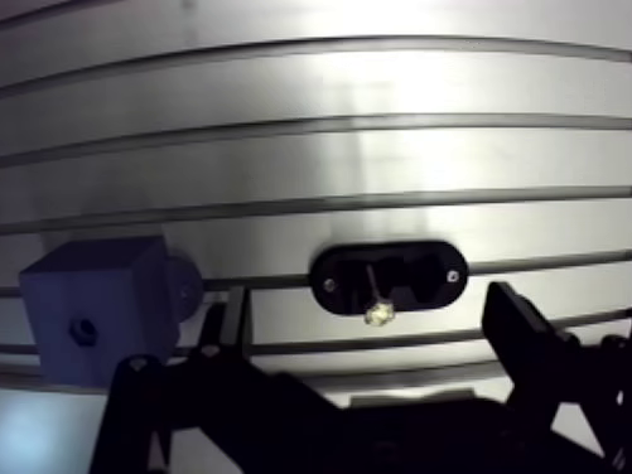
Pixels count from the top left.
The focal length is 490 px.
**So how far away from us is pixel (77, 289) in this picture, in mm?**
244mm.

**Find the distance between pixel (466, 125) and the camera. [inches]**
11.8in.

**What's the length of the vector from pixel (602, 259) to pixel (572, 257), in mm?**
30mm.

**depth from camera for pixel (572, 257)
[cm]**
32.5cm.

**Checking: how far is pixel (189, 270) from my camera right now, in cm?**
30.9cm.

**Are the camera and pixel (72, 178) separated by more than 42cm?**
No.

